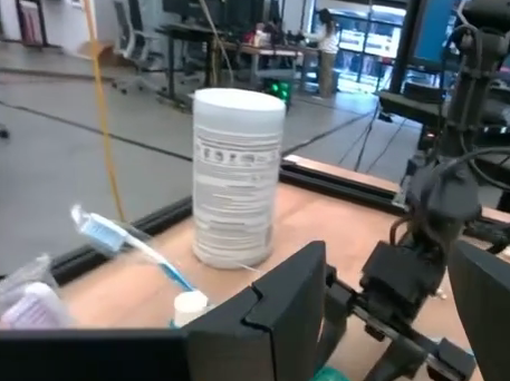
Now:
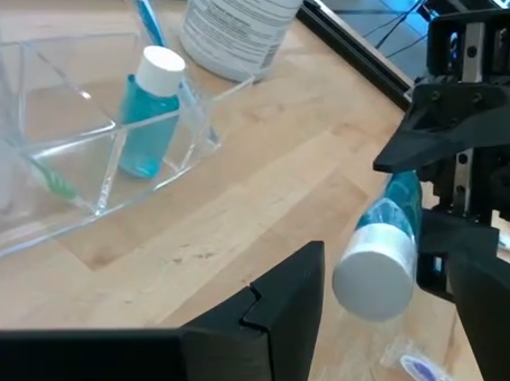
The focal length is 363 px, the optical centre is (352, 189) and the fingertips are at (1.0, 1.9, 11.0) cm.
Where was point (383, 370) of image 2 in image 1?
out of view
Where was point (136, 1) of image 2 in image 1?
[160, 264]
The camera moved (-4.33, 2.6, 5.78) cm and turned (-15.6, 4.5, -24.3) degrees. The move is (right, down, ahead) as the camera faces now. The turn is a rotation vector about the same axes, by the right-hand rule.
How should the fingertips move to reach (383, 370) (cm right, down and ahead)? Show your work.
In image 1: out of view, so can't triangulate
Estimated depth ≈ 26.6 cm
Right of the camera = (x - centre x) · depth / focal length = (383 - 352) · 26.6 / 363 = 2.3 cm
Down from the camera = (y - centre y) · depth / focal length = (370 - 189) · 26.6 / 363 = 13.3 cm
From the fingertips = (right, down, depth) - fingertips = (2.3, 13.3, 26.6) - (1.0, 1.9, 11.0) = (1.3, 11.4, 15.6) cm
Between the fingers? no
